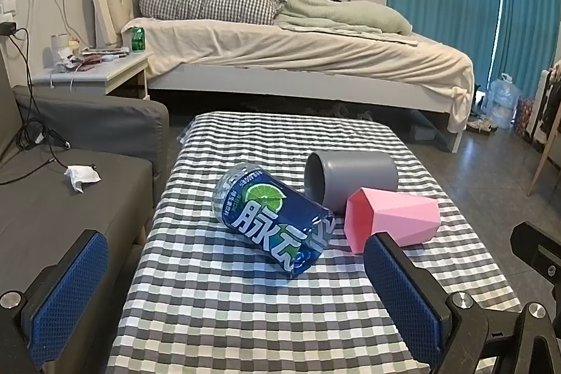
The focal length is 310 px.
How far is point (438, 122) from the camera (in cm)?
173.9
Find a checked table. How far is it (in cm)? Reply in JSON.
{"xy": [272, 330], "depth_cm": 21.9}
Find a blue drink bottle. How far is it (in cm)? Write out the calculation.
Position in the image: (275, 218)
Opposite edges: (250, 242), (291, 189)
Size in the image = √((291 - 250)² + (242 - 189)²) = 67 px
Real size ≈ 6.2 cm
Depth = focal length · real size / size in the image = 310 · 6.2 / 67 = 28.7 cm
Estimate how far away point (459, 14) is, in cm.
251.1
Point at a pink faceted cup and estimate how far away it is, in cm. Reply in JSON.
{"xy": [393, 217], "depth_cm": 26.8}
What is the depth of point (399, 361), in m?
0.180
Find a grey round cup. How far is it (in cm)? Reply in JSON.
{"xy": [351, 184], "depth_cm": 32.5}
